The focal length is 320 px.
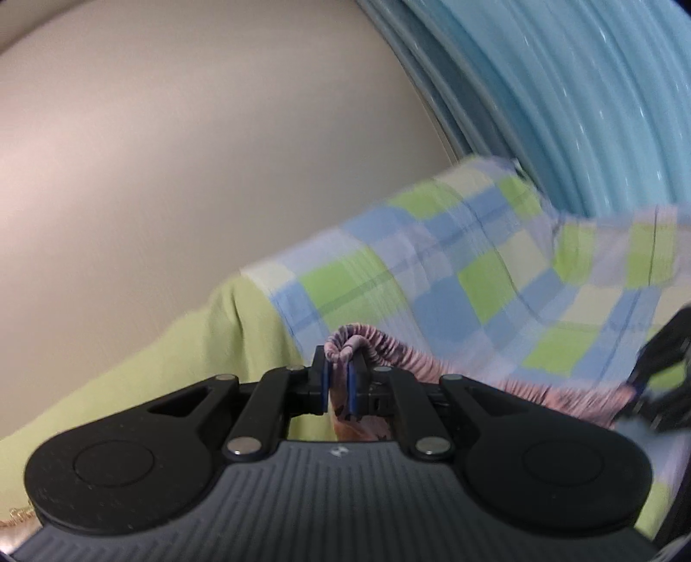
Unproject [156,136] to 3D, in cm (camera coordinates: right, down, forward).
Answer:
(-59.5, -46.1, 86.0)

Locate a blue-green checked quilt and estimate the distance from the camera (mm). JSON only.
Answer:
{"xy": [475, 268], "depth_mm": 774}

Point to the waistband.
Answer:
(388,346)

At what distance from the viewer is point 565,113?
77.1 centimetres

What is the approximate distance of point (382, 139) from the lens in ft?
3.770

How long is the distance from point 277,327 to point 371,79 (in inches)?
43.45

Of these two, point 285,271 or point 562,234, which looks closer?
point 285,271

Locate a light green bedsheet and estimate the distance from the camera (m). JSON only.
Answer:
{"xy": [194, 346], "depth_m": 0.551}

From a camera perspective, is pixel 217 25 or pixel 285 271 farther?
pixel 217 25

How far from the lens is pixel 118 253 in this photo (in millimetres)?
799

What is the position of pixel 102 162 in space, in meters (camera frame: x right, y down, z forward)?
(-0.763, -0.371, 0.789)

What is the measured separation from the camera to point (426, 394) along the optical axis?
9.0cm

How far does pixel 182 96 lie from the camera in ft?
2.933

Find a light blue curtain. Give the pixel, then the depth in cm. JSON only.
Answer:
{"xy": [582, 87], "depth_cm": 67.1}

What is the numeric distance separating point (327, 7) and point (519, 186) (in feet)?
3.798

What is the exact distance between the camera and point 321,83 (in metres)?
1.079

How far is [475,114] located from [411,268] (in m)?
0.790

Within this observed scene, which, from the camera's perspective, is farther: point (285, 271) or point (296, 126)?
point (296, 126)

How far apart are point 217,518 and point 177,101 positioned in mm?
1190

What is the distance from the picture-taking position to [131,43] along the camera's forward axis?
815 mm

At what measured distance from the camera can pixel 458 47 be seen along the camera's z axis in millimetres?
912
